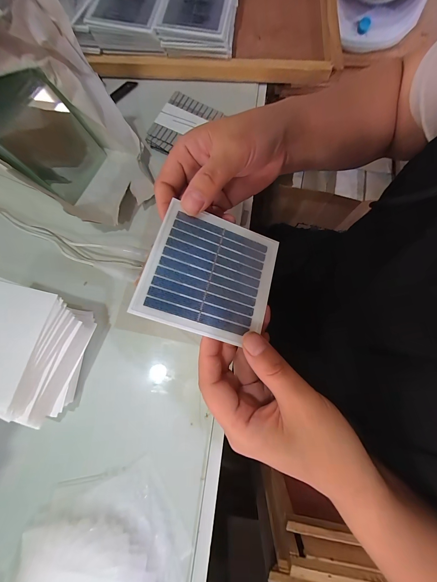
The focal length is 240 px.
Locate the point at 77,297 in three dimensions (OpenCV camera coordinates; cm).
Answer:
(-16.8, 0.7, 28.5)

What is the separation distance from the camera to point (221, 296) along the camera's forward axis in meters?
0.179

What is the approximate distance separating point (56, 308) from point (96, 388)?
10.0cm

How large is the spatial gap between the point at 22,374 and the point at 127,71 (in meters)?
0.440

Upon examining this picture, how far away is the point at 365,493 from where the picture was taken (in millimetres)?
149

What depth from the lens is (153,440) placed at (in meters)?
0.243

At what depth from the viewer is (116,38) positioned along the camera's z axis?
1.098 ft

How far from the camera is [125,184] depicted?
1.050 ft

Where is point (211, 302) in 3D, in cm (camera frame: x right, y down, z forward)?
(-0.5, 0.8, 17.6)

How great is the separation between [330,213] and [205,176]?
691 millimetres

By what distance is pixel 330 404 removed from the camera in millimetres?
156

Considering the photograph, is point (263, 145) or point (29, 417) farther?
point (29, 417)

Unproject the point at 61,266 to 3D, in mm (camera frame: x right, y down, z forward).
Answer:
(-196, -30, 297)

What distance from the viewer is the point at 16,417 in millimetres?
208

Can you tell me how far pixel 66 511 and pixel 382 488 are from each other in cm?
26.6

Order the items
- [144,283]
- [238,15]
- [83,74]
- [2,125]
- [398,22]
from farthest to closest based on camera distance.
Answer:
[398,22] → [238,15] → [2,125] → [83,74] → [144,283]

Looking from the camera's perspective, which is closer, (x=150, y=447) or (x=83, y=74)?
(x=150, y=447)

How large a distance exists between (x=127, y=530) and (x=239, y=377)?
17.4 centimetres

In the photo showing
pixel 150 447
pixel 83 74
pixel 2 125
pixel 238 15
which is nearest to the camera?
pixel 150 447

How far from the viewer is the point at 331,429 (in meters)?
0.149

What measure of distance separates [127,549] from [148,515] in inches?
0.98

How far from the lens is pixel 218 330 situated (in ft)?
0.562
